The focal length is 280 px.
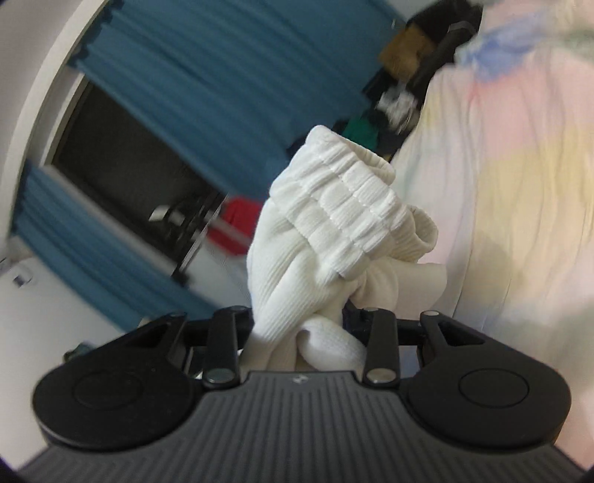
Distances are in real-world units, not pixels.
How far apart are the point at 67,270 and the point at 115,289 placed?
53.3 centimetres

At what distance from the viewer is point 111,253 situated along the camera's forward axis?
5.821ft

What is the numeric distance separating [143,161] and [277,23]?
4.561 ft

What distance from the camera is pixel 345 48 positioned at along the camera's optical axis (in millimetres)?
1580

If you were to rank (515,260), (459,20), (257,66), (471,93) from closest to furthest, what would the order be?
1. (515,260)
2. (471,93)
3. (459,20)
4. (257,66)

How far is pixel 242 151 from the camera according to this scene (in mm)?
1758

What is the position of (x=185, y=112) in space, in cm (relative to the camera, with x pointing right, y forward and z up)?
(-79.3, 161.4, 81.4)

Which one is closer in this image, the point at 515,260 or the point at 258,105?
the point at 515,260

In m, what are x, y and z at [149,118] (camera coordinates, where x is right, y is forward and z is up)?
(-1.070, 1.588, 0.794)

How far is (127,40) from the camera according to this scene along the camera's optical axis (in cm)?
134.1

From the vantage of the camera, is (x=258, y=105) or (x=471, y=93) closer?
(x=471, y=93)

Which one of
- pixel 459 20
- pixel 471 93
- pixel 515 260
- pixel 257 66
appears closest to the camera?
pixel 515 260

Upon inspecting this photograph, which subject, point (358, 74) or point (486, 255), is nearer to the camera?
point (486, 255)

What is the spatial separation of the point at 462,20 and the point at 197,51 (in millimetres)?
1640

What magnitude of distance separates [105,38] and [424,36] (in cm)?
223.9

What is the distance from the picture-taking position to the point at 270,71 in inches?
62.94

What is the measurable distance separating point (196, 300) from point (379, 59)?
2.121 meters

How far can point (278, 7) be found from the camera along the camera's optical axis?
1426mm

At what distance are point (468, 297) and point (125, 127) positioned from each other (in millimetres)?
2255

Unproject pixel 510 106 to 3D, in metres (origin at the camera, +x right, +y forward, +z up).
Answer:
(0.417, 0.392, 0.254)

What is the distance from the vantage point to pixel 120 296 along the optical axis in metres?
1.857

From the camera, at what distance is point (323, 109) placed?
5.626ft

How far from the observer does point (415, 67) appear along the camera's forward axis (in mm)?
1250
